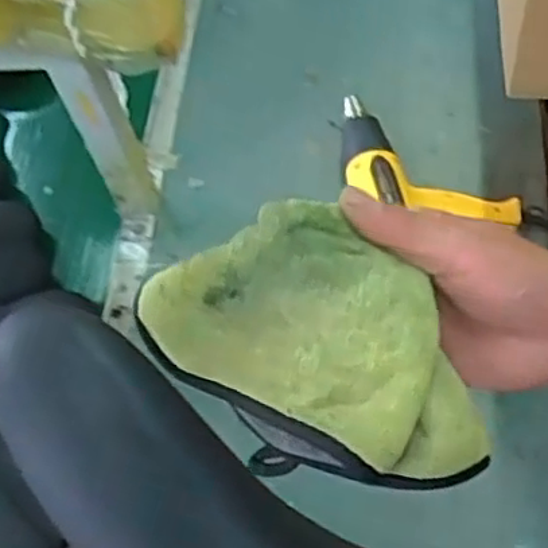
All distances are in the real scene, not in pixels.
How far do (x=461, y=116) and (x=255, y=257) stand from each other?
0.82m

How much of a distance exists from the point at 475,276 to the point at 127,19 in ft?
1.78

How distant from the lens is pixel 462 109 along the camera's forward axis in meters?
1.12

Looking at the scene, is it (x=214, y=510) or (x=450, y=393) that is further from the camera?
(x=450, y=393)

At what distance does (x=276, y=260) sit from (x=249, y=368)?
64 millimetres

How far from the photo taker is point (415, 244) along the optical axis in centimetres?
38.0

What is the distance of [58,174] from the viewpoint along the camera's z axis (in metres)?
1.17

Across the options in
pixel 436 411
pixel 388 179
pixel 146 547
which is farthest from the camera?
pixel 388 179

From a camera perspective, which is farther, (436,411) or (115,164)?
(115,164)

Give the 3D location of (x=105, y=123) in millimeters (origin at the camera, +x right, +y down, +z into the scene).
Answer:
(-191, -174, 948)

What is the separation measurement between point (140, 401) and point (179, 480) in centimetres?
2.7

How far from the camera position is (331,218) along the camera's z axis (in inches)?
14.88

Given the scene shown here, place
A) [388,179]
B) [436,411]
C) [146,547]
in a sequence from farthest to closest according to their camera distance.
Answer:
[388,179]
[436,411]
[146,547]

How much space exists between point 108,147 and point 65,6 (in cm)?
23.5

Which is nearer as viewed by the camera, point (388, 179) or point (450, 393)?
point (450, 393)

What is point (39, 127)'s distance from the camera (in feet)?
3.90

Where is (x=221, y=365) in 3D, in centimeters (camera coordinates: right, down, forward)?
(-2.6, 4.6, 41.5)

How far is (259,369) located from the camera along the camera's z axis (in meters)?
0.40

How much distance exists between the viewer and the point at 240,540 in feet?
0.82

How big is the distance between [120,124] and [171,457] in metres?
0.77

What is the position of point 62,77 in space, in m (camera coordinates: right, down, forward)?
(-0.220, -0.208, 0.873)

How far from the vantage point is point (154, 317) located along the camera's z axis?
42.0 cm

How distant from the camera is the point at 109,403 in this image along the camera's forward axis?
0.823ft
